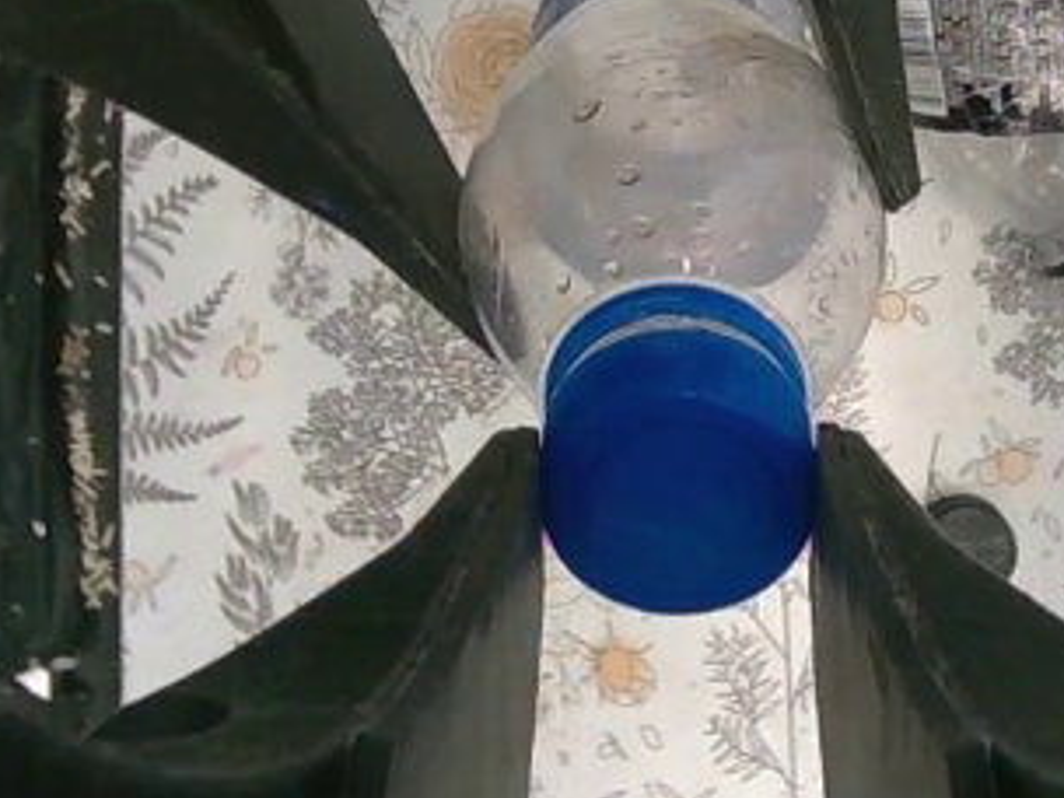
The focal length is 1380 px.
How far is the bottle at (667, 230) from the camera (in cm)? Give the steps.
Actual size ~ 5.5 cm
Opposite edges: (475, 290), (866, 169)
Apparent size = sqrt((866 - 475)**2 + (290 - 169)**2) = 409 px
Depth = focal length * actual size / apparent size = 1380 * 5.5 / 409 = 18.6 cm
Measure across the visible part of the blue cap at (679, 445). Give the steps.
Actual size ~ 3.6 cm
Opposite edges: (679, 285), (679, 610)
Apparent size = 610 - 285 = 325 px
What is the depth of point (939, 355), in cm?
41.4
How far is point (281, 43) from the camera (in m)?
0.16
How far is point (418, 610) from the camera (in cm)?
9.3
